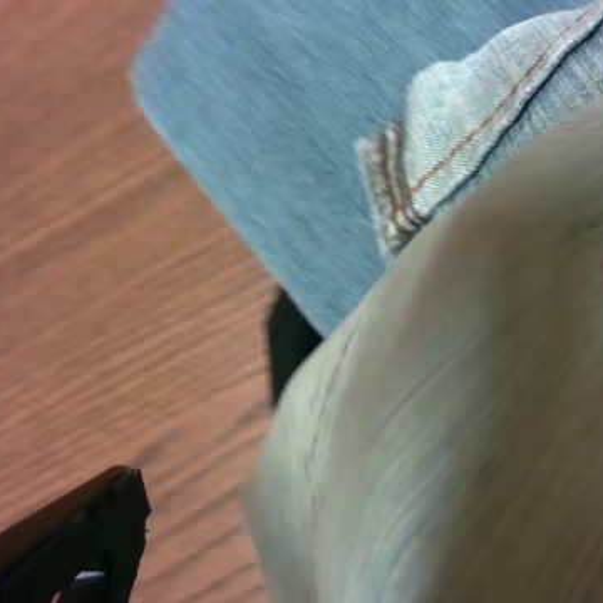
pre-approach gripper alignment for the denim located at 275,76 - 2.1 cm left / 6.5 cm up.
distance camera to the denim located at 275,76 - 14.3 cm.
